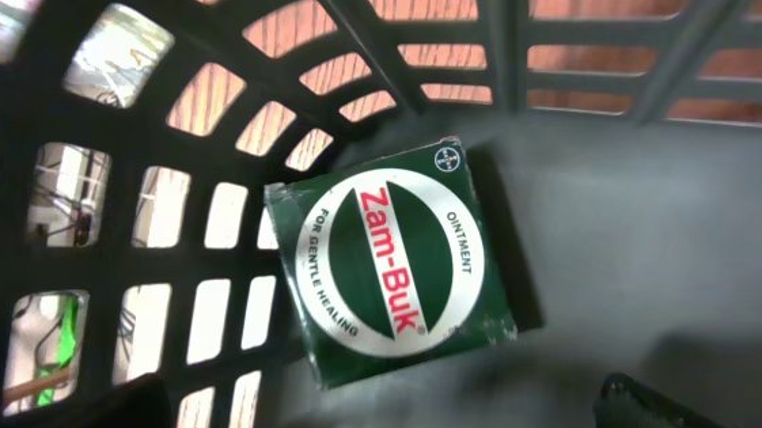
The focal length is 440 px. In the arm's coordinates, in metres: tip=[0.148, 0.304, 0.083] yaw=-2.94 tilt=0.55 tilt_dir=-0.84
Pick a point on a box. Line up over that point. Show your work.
Box: pixel (391, 269)
Where the gripper would land: (408, 363)
Gap right in the picture ≈ -0.005 m
Gap up in the picture ≈ 0.026 m
Picture right, in the arm's axes = (cos(yaw), sin(yaw)) = (cos(-2.94), sin(-2.94)) = (-0.980, -0.200)
Picture up, in the arm's axes = (-sin(yaw), cos(yaw)) = (0.200, -0.980)
Move = gap right × picture right + gap up × picture up = -0.005 × (-0.980, -0.200) + 0.026 × (0.200, -0.980) = (0.010, -0.024) m
Goal = tip + move = (0.148, 0.304) + (0.010, -0.024) = (0.158, 0.280) m
Distance to move = √(0.010² + (-0.024)²) = 0.026 m
Lined up before the move (within 0.02 m)? 0.026 ≥ 0.02, so no
